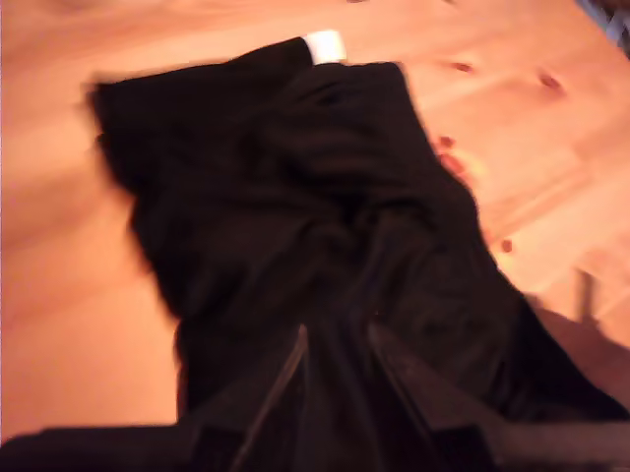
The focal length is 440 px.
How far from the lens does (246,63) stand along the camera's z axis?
1.282 ft

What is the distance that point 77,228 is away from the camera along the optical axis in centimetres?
29.9

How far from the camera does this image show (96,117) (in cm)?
33.5

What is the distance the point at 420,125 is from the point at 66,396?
0.351m

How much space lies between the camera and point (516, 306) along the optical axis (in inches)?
14.04

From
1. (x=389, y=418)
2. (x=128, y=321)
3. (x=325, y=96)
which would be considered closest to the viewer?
(x=389, y=418)

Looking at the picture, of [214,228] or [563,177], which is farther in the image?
[563,177]

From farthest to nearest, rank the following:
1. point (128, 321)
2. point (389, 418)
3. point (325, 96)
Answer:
1. point (325, 96)
2. point (128, 321)
3. point (389, 418)

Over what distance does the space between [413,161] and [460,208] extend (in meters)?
0.057

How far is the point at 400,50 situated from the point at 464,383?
33.3 cm

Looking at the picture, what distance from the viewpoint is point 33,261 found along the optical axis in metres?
0.284

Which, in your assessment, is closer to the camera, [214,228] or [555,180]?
[214,228]

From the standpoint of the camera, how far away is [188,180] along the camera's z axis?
0.324m

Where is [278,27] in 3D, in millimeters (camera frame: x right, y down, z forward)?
(-46, -208, 426)

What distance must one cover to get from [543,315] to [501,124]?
200 millimetres

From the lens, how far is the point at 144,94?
35.3cm

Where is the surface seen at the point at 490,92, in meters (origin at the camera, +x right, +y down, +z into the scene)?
(0.173, -0.160, 0.470)

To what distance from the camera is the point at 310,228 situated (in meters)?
0.332

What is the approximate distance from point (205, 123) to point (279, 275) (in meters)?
0.140

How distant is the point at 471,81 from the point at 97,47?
353 mm

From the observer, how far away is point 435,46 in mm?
476

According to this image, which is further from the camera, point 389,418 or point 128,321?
point 128,321

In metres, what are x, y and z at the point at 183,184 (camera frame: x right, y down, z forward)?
(-0.103, -0.044, 0.321)
